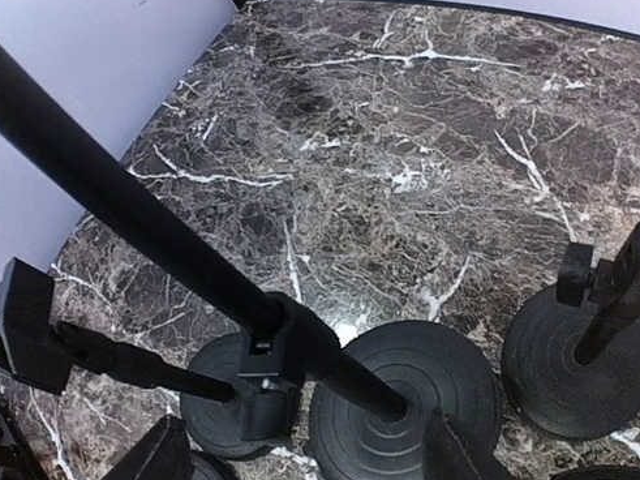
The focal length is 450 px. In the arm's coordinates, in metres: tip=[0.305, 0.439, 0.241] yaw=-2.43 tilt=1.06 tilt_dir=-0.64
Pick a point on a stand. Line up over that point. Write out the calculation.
Stand: pixel (580, 345)
Where the gripper would land: (431, 453)
Offset right in the image ≈ 0.106 m
Offset up in the image ≈ 0.050 m
Image right, in the arm's axes = (cos(yaw), sin(yaw)) = (cos(-2.43), sin(-2.43)) = (-0.757, -0.653)
Image up, in the arm's axes = (-sin(yaw), cos(yaw)) = (0.653, -0.757)
Move = offset right × image right + offset up × image up = 0.106 × (-0.757, -0.653) + 0.050 × (0.653, -0.757) = (-0.048, -0.107) m
New position = tip + move = (0.305, 0.439) + (-0.048, -0.107) = (0.257, 0.332) m
Distance to move = √((-0.048)² + (-0.107)²) = 0.117 m
Lined up already (within 0.02 m)? 0.117 ≥ 0.02, so no
